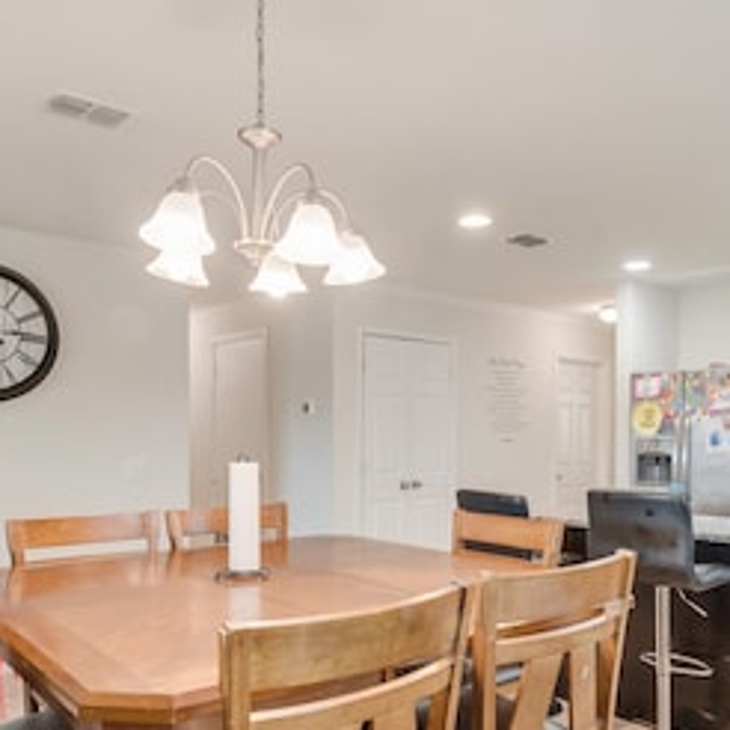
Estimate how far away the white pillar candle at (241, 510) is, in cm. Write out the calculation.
Edges: (244, 458), (243, 576)
Real size ≈ 30.1 cm
Size in pixels = √((244 − 243)² + (576 − 458)²) = 118 px
Focal length ≈ 780 px
Depth = focal length × real size ÷ size in pixels = 780 × 30.1 ÷ 118 = 199.0 cm
